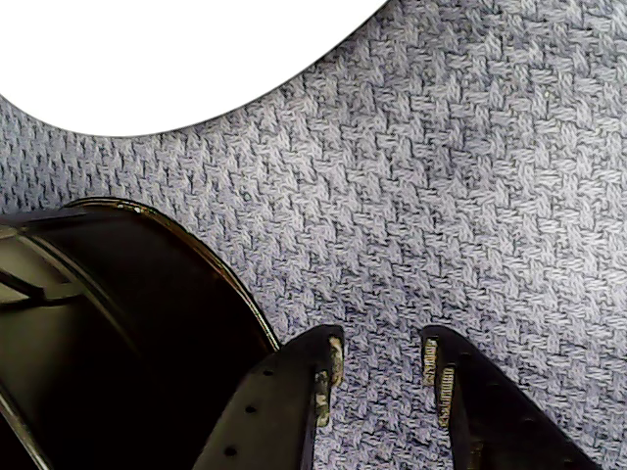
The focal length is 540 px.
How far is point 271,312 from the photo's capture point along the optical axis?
16.5 cm

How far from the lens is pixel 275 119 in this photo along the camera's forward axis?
5.85 inches

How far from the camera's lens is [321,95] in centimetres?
14.1

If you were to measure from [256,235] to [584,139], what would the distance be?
0.10 m

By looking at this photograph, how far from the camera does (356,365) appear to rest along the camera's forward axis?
15.7 cm

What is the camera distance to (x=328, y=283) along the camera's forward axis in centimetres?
15.4

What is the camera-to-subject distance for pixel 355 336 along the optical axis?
0.507 feet

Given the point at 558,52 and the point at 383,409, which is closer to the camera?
the point at 558,52

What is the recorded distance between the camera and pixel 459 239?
137mm

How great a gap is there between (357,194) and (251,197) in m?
0.03

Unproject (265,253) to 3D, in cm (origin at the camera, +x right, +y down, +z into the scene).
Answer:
(-2.6, 0.6, 16.1)

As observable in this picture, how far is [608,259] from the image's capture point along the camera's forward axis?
120 millimetres

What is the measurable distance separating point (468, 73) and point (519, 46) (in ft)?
0.05

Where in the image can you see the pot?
(196, 250)

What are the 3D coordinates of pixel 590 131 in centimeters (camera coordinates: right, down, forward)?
(5.6, -2.4, 11.4)

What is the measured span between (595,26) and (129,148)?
0.499ft
